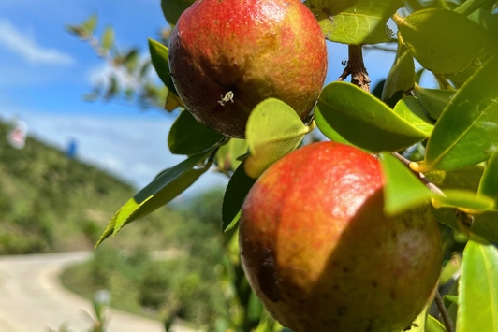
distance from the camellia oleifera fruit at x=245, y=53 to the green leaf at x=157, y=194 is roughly 2.1 inches
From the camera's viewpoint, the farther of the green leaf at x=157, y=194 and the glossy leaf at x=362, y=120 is the green leaf.
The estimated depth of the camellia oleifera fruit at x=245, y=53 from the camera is 8.0 inches.
